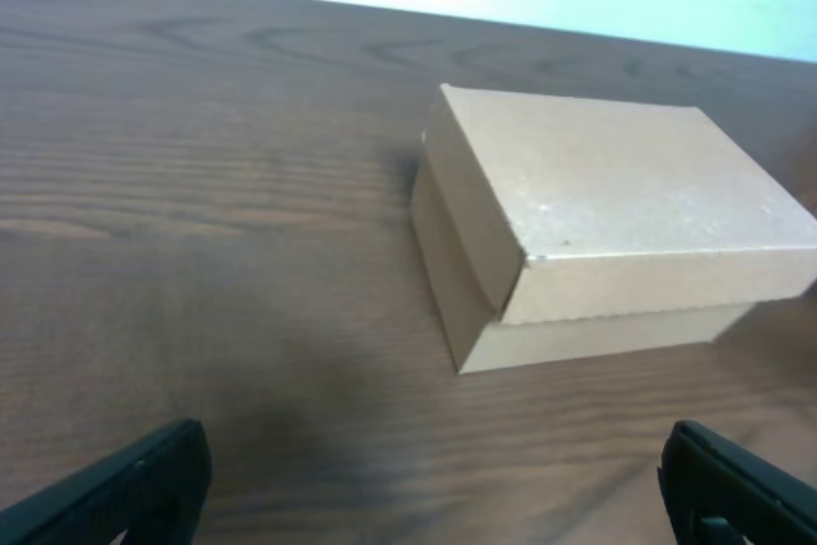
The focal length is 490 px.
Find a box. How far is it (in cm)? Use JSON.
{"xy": [611, 232], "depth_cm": 22.2}
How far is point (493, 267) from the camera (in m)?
0.225
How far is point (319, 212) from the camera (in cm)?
33.6
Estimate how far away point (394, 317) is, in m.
0.295
